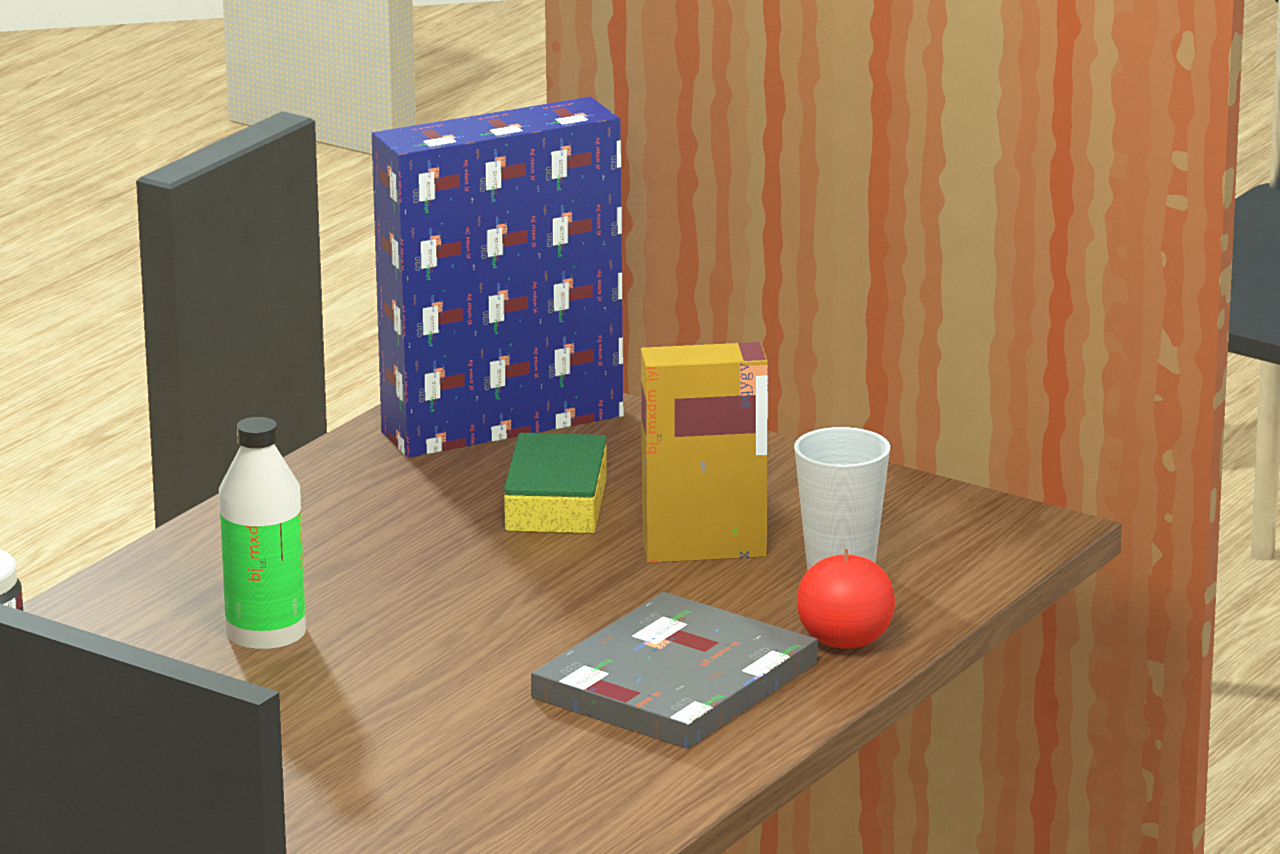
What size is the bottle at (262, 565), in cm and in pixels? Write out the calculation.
Real size ≈ 18.1 cm
Endpoints: (256, 417), (266, 648)
Size in the image = √((266 − 256)² + (648 − 417)²) = 231 px
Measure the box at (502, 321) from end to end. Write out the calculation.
Real size ≈ 27.9 cm
Endpoints: (495, 112), (506, 438)
Size in the image = √((506 − 495)² + (438 − 112)²) = 326 px
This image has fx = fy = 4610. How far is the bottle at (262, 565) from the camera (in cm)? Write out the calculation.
Distance = focal length × real size ÷ size in the image = 4610 × 18.1 ÷ 231 = 361.2 cm
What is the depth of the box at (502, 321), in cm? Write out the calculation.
Distance = focal length × real size ÷ size in the image = 4610 × 27.9 ÷ 326 = 394.5 cm
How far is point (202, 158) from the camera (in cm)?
483.0
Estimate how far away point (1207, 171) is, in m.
3.73
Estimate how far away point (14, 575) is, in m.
3.43
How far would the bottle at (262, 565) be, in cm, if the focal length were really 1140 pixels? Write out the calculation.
Distance = focal length × real size ÷ size in the image = 1140 × 18.1 ÷ 231 = 89.3 cm
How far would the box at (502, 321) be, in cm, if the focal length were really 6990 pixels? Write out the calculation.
Distance = focal length × real size ÷ size in the image = 6990 × 27.9 ÷ 326 = 598.2 cm
